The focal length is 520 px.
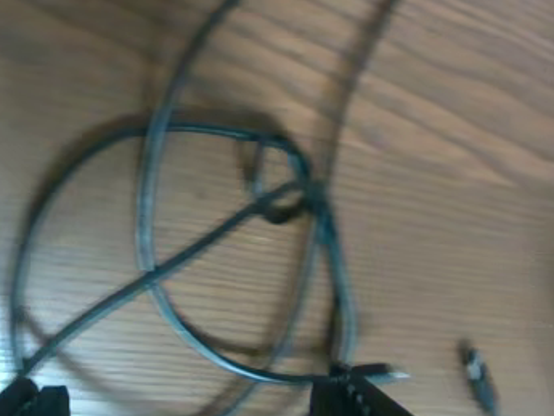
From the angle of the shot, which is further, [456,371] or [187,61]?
[456,371]

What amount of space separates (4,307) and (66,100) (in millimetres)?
85

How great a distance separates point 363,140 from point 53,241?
6.20 inches

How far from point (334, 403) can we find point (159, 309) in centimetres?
14.2

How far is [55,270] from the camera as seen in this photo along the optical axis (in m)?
0.20

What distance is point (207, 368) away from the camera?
235 millimetres

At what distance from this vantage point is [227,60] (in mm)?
231

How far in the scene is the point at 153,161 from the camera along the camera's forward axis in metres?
0.22

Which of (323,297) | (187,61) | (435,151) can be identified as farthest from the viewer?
(435,151)

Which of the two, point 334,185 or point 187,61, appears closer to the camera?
point 187,61

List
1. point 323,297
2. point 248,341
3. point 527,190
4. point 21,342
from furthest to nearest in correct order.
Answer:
point 527,190 → point 323,297 → point 248,341 → point 21,342

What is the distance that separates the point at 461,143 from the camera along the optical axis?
30.6 centimetres

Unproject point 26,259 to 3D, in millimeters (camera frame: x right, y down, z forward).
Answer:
(-98, 20, 191)

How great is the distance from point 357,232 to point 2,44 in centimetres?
18.4

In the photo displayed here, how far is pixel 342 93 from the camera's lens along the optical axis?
0.26m

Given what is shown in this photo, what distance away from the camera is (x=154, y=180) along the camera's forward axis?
21.7cm

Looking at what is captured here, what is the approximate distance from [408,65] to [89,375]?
0.22 m

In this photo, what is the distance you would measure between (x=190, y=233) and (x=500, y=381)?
0.22 meters

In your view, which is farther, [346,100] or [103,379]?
[346,100]

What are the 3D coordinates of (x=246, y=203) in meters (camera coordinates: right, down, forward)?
(-0.015, -0.002, 0.240)

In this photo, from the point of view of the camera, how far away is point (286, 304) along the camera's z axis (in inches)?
10.03

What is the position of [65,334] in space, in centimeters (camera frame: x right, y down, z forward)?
(-8.6, 5.2, 20.1)

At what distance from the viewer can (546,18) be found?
333mm
